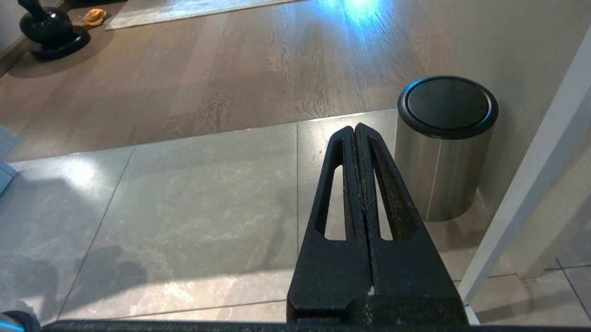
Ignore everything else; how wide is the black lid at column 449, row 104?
20.1 cm.
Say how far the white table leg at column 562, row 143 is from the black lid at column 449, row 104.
45.2 cm.
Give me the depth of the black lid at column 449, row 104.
69.9 cm.
